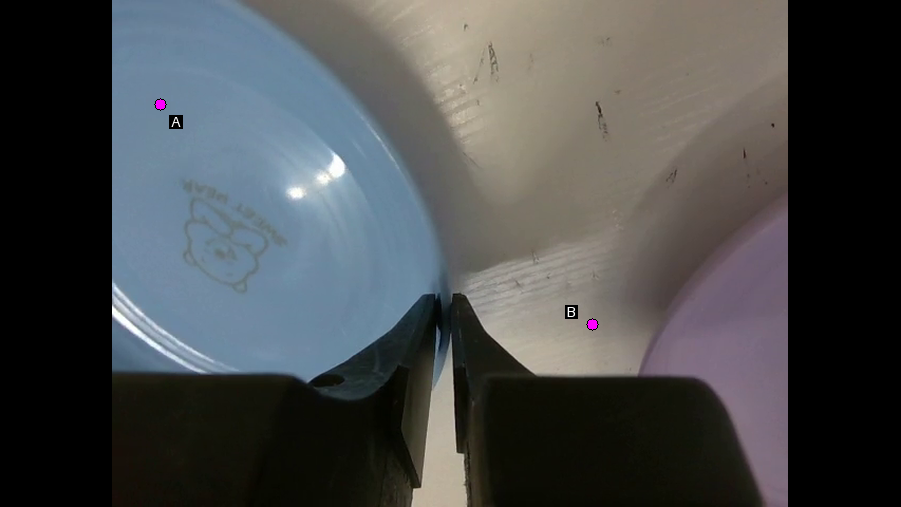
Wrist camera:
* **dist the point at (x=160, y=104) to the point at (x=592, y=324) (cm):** 17
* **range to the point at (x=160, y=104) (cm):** 13
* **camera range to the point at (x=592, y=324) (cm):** 16
